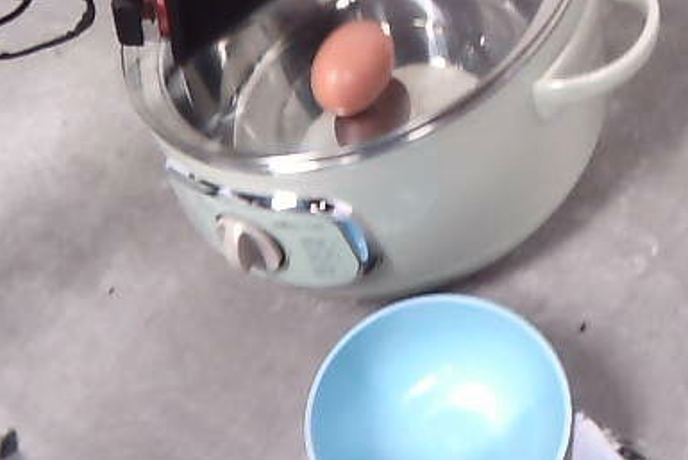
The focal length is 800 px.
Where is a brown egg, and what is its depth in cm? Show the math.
Location: (352, 67)
Edge pixels: (352, 22), (352, 115)
Size in pixels = 115 - 22 = 93 px
Physical size: about 5.2 cm
Distance = focal length * physical size / size in pixels = 800 * 5.2 / 93 = 44.7 cm
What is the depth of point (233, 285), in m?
0.51
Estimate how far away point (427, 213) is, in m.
0.37
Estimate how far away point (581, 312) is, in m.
0.42
